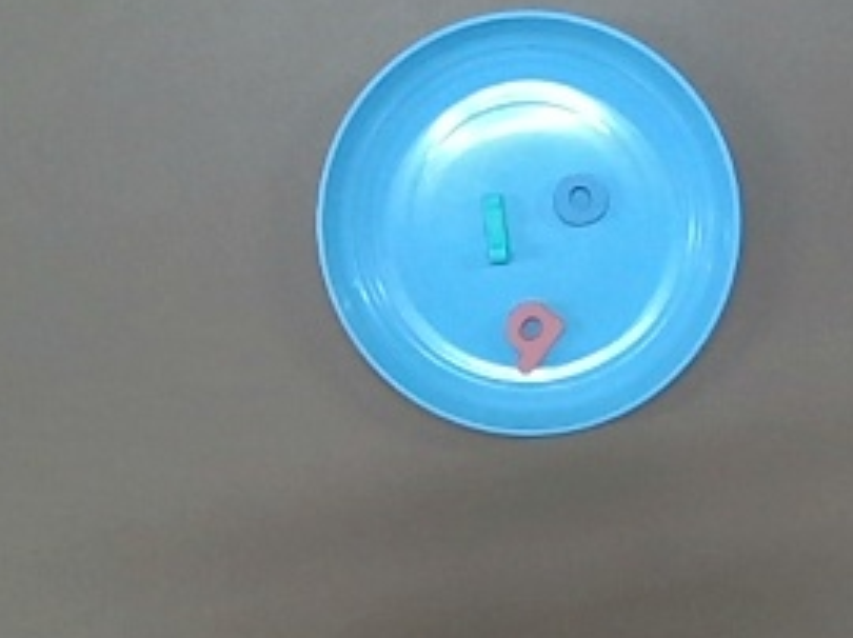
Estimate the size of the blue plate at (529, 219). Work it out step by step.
Actual size ~ 19.7 cm
Edge pixels: (317, 224), (740, 224)
Size in the image = 740 - 317 = 423 px
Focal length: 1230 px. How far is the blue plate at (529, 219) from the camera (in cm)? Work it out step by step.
Distance from the camera = focal length * actual size / size in the image = 1230 * 19.7 / 423 = 57.3 cm
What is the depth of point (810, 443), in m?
0.605
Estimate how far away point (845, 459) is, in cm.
60.6
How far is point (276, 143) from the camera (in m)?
0.587
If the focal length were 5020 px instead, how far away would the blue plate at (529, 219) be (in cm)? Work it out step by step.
Distance from the camera = focal length * actual size / size in the image = 5020 * 19.7 / 423 = 233.8 cm
